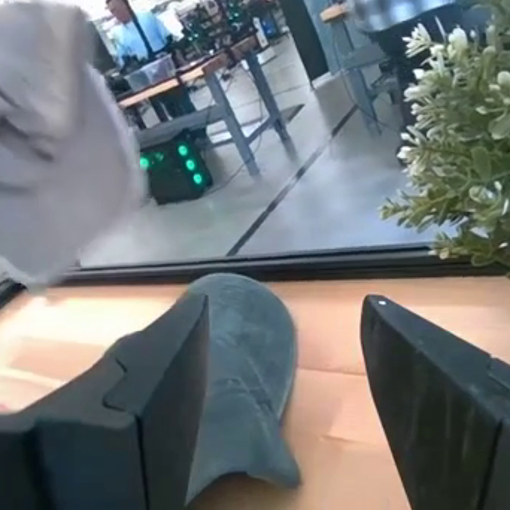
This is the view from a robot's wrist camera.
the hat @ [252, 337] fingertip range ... 9.4 in.
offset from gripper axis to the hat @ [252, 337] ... 0.2 in left / 5.1 in down.
